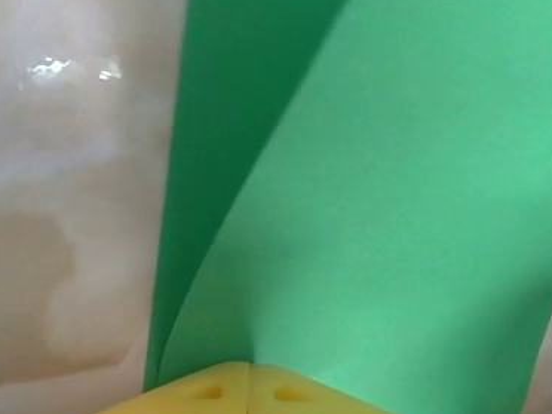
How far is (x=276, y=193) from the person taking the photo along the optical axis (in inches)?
3.41

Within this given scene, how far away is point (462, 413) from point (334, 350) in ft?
0.150

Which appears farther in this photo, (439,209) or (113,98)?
(439,209)

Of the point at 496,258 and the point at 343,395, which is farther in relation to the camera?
the point at 496,258

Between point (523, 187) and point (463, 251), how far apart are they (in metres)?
0.019

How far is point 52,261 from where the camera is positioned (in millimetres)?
73

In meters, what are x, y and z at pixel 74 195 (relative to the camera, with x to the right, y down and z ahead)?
(-0.025, -0.002, 0.073)

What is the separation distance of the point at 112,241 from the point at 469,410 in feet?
0.304

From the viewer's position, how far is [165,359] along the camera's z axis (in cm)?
8.5

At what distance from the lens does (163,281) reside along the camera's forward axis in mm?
82

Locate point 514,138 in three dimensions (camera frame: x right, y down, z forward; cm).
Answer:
(4.5, -1.3, 11.2)

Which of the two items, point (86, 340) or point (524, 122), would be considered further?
point (524, 122)

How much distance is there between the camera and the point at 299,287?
93 mm

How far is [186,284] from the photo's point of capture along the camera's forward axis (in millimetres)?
83

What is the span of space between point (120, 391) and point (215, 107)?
0.043 m

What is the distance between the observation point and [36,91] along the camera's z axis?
2.63 inches

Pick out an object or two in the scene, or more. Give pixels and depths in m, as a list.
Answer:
- paper (447, 115): 0.101 m

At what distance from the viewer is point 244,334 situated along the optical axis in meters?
0.090
